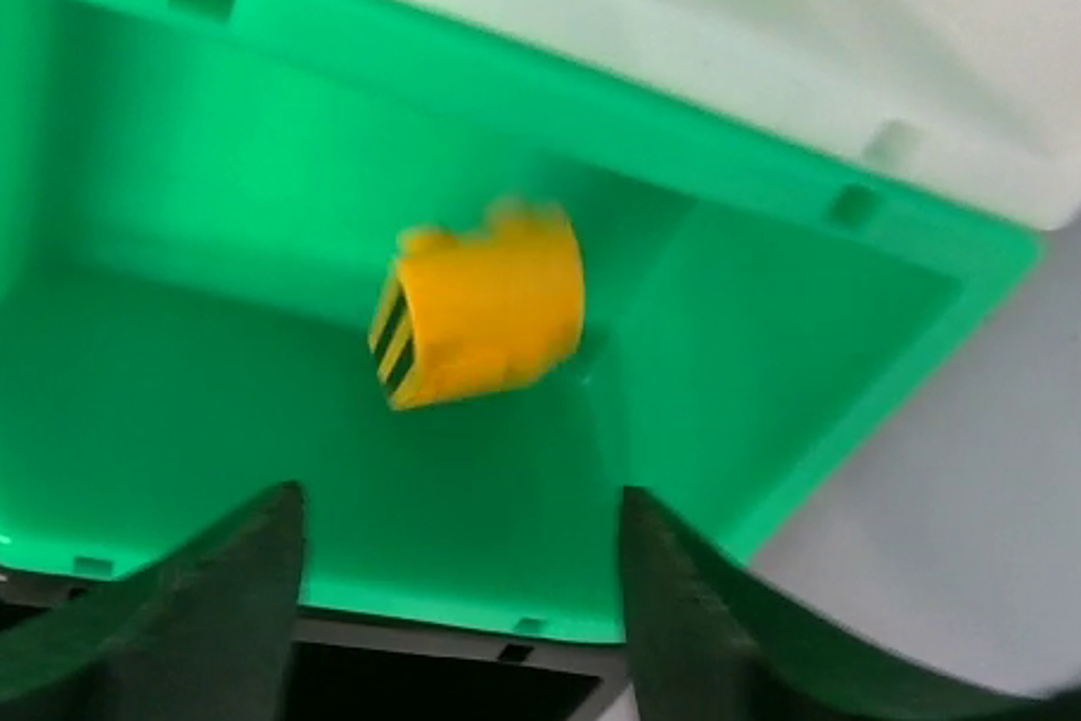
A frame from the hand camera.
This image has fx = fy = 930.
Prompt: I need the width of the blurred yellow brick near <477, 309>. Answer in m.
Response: 0.037m

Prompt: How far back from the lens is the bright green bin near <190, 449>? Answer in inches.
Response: 7.5in

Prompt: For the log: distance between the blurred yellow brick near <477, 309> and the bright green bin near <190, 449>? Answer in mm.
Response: 66mm

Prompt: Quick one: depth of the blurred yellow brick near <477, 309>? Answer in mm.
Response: 200mm

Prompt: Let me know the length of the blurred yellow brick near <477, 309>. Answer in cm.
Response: 5.2cm

